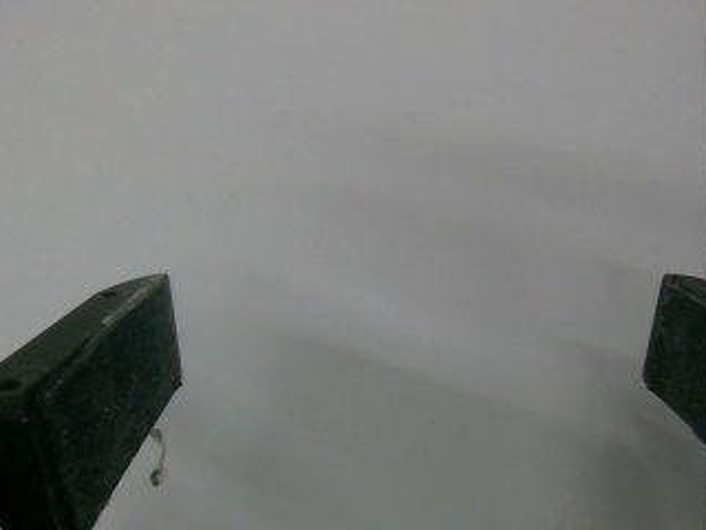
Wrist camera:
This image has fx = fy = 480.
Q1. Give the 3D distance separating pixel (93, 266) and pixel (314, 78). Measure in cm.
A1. My estimate is 8.7 centimeters.

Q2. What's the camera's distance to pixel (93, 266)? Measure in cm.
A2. Roughly 13.4 centimeters from the viewpoint.

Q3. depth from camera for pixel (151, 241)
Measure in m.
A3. I'd estimate 0.135 meters.

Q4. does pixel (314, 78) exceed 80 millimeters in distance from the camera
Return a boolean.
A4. true

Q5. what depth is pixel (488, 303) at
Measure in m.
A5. 0.112 meters from the camera.

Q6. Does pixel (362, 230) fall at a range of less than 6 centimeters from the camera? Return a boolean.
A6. false

